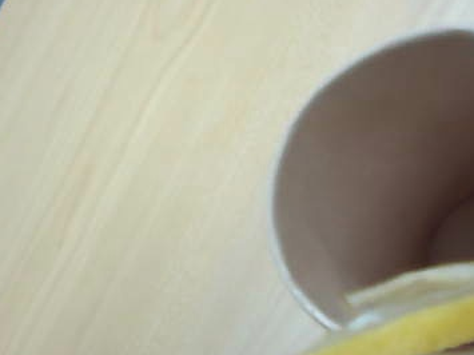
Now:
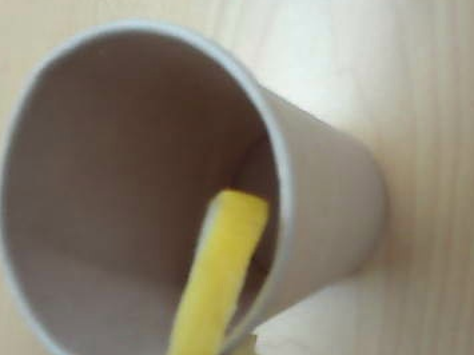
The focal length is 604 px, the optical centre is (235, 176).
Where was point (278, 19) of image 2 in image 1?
hidden
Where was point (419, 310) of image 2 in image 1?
out of view
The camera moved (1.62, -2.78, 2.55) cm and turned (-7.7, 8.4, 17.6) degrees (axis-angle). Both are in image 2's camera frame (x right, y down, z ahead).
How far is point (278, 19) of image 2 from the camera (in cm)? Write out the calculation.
Same point in image 1: hidden, so can't triangulate
Depth by eye ~ 20.9 cm
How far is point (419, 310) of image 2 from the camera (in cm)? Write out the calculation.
Same point in image 1: out of view, so can't triangulate
Depth by eye ~ 18.3 cm
